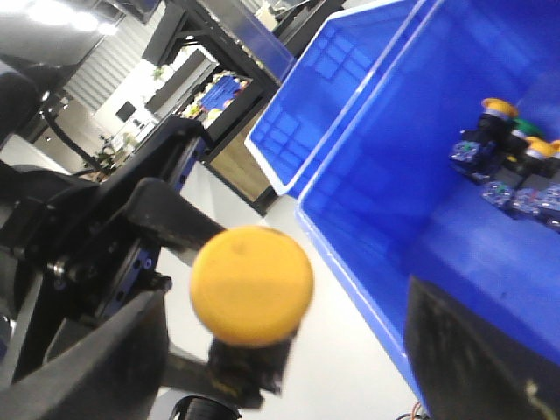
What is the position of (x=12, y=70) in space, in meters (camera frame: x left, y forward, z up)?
(0.098, 0.161, 0.048)

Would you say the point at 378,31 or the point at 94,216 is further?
the point at 378,31

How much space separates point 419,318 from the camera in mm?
106

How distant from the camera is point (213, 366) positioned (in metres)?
0.146

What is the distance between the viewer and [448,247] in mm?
501

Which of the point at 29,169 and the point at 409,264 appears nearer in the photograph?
the point at 29,169

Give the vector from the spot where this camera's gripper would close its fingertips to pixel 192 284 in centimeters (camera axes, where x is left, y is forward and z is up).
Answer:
(2.9, 1.6, 0.6)

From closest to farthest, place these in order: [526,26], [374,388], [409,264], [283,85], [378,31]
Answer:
[526,26] → [409,264] → [378,31] → [283,85] → [374,388]

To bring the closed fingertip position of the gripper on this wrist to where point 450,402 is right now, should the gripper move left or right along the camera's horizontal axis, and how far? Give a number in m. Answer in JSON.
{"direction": "right", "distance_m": 0.033}

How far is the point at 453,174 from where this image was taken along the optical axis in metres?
0.540

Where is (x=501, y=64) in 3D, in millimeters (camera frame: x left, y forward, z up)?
(-262, 508, 159)

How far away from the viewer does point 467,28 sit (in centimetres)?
48.7

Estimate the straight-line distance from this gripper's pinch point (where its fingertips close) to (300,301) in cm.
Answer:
1.2

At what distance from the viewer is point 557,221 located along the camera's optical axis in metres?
0.370

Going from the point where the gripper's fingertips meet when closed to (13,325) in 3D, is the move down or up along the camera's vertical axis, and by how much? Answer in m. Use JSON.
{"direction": "down", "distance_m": 0.020}

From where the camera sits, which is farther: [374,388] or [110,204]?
[374,388]

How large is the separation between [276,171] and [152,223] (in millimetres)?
517

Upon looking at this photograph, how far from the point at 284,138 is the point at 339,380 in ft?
2.503

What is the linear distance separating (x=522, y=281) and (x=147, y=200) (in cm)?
36.8

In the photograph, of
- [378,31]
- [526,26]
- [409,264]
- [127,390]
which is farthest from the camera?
[378,31]

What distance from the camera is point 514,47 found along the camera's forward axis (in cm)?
50.0

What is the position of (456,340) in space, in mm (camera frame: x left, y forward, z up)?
(-36, 87, -28)

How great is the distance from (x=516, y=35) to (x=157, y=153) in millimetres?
459

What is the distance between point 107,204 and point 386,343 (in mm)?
193

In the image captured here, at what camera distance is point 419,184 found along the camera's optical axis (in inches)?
21.08

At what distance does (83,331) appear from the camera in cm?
16.4

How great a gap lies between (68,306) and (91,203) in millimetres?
43
